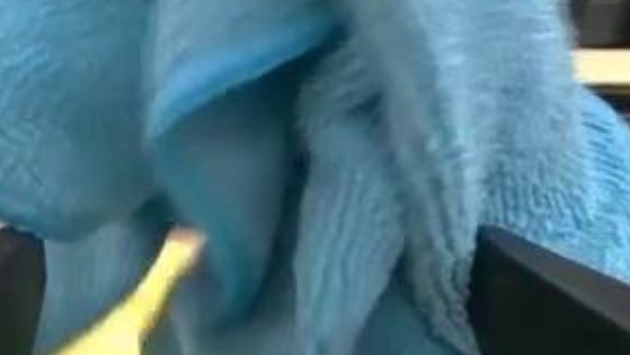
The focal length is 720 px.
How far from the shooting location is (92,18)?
0.312 ft

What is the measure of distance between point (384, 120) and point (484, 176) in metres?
0.018

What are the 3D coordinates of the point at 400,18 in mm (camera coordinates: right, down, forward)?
(10, -19, 89)

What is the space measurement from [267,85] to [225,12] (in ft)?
0.044

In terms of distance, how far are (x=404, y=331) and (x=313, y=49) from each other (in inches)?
1.67

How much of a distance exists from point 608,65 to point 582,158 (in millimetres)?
604

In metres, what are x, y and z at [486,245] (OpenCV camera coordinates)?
(0.023, 0.009, 0.106)

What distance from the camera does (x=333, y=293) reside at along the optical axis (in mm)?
98

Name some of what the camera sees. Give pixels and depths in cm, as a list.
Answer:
- towel [214,16]: 8.8 cm

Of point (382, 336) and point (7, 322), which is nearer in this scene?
point (7, 322)

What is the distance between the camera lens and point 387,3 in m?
0.088

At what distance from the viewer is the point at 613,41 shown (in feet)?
6.813

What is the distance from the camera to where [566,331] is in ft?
0.294

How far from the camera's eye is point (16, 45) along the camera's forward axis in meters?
0.093

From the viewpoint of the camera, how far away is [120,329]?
1.087 ft

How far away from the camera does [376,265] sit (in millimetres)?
99
